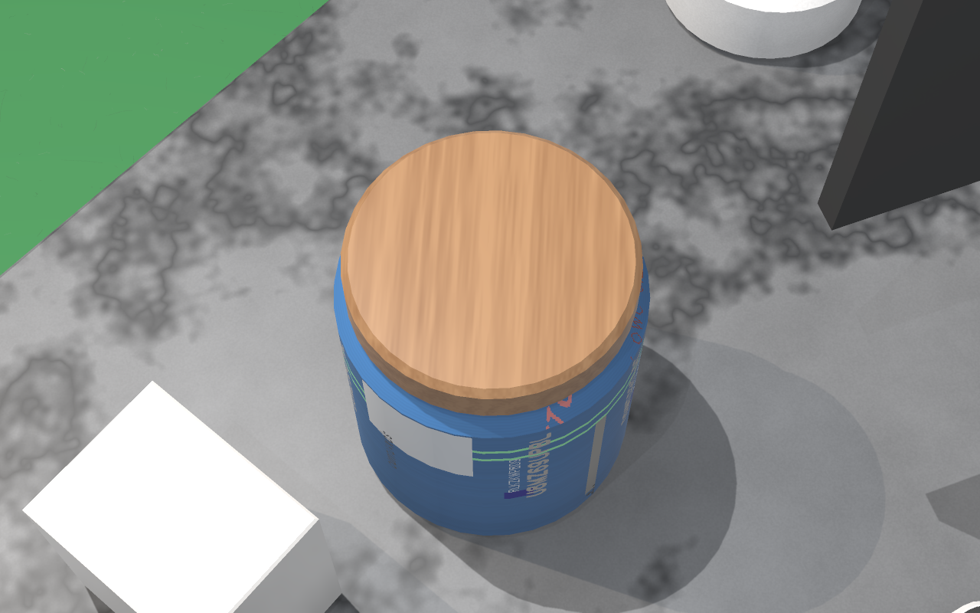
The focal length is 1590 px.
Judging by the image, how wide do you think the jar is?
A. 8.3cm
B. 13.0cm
A.
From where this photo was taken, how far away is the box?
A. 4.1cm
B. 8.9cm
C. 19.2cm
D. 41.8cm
D.
